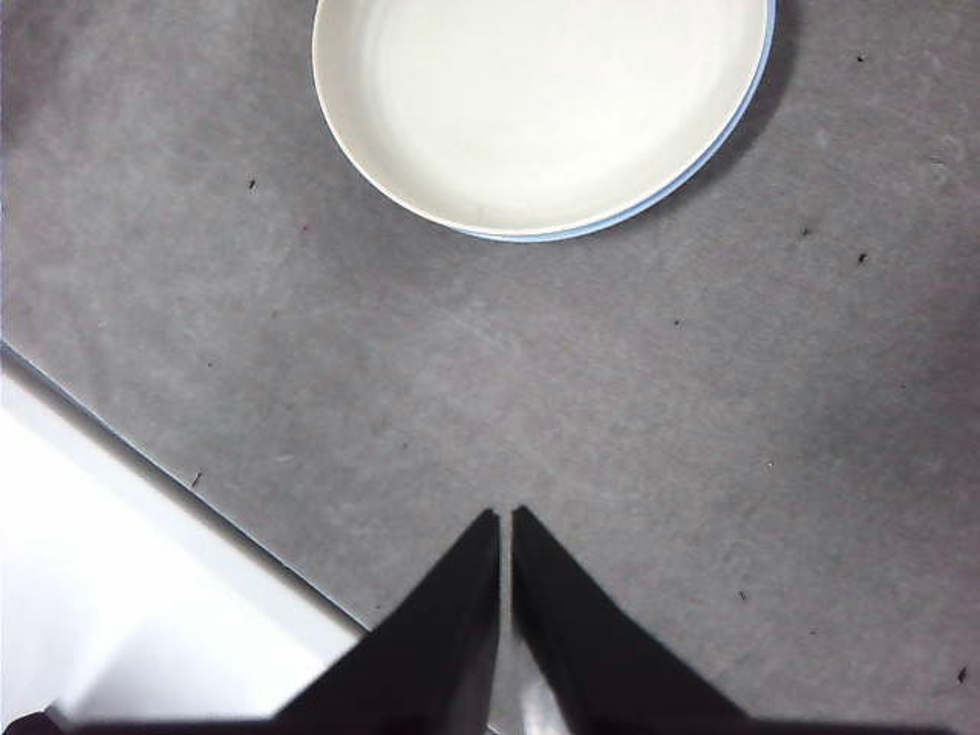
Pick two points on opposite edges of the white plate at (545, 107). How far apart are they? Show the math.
Actual size ≈ 18.9 cm
Edge pixels: (326, 121), (738, 121)
Apparent size = 738 − 326 = 412 px
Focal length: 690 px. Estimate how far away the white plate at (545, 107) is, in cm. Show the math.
Depth = focal length × actual size ÷ apparent size = 690 × 18.9 ÷ 412 = 31.7 cm
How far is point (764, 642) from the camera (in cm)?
27.9
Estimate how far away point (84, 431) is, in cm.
37.9
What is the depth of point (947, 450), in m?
0.271
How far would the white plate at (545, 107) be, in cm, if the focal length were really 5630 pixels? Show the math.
Depth = focal length × actual size ÷ apparent size = 5630 × 18.9 ÷ 412 = 258.3 cm
